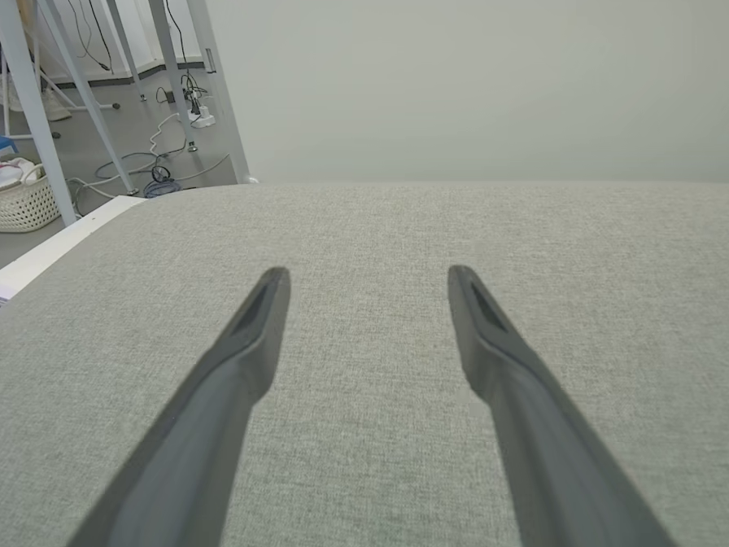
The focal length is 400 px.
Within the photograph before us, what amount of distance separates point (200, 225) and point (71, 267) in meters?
0.116

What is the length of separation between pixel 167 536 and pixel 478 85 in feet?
1.977

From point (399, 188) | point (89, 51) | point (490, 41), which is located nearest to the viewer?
point (399, 188)

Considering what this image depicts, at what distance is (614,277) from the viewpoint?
25.0cm

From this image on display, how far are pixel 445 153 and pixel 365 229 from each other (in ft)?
1.175

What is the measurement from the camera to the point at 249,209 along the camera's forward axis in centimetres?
37.2

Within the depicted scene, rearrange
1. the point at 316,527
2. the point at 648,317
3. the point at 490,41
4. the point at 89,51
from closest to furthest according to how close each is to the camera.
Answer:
the point at 316,527, the point at 648,317, the point at 490,41, the point at 89,51

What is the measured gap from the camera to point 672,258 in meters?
0.262

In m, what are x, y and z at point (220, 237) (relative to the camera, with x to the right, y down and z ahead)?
(-0.122, -0.031, 0.331)

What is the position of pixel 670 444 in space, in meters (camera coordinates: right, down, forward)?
(0.131, 0.073, 0.172)

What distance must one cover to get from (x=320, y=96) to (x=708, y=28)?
1.648 feet

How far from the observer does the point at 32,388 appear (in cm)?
22.6

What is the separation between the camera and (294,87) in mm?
582

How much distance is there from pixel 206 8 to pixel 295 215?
405 mm

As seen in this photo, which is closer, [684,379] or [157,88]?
[684,379]

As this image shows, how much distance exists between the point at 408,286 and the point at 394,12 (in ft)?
1.388

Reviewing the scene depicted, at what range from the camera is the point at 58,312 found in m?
0.280

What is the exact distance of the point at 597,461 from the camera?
0.195 ft

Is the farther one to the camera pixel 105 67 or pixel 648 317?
pixel 105 67

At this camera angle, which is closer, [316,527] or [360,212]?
[316,527]

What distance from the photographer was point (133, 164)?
1.473 metres

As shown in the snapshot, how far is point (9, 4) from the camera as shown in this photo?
704 millimetres

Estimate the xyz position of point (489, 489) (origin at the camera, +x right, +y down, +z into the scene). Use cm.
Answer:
(5.1, 8.8, 16.6)
